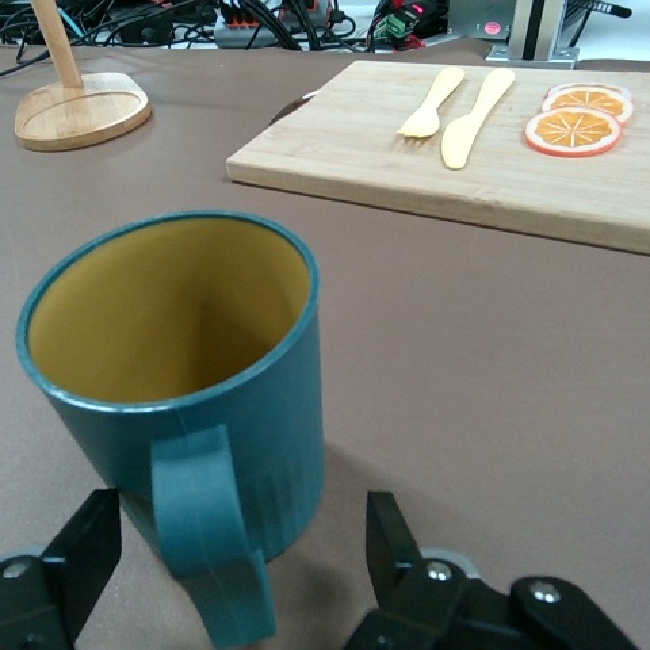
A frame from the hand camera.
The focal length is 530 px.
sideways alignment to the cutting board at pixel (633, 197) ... right by 0.212 metres
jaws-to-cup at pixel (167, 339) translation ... left by 0.029 metres, up by 0.057 metres and forward by 0.032 metres
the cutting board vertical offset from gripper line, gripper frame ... up by 0.126 metres
